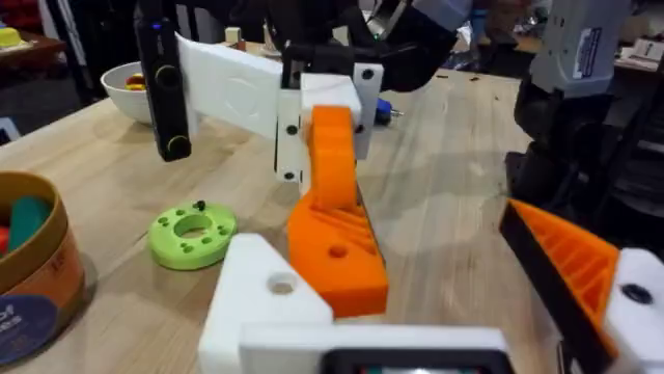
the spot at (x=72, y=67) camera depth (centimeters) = 256.4
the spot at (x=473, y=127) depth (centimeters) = 65.9
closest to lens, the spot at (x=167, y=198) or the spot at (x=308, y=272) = spot at (x=308, y=272)
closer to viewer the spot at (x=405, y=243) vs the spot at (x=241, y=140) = spot at (x=405, y=243)
